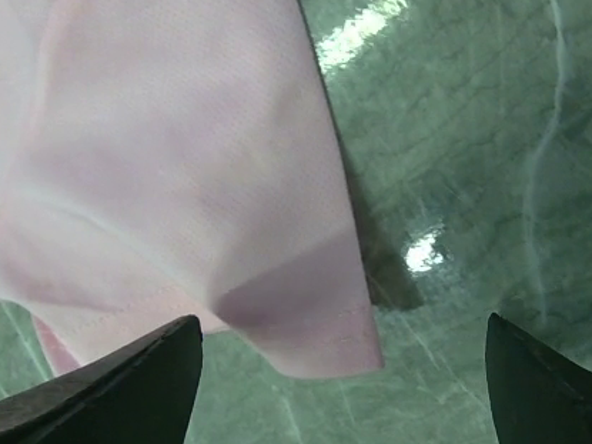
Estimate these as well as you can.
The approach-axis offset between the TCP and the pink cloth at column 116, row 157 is 6 cm.
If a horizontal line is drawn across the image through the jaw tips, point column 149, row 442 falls below it.
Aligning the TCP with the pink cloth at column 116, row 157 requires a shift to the left.
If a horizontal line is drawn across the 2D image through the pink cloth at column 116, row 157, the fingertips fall below it.
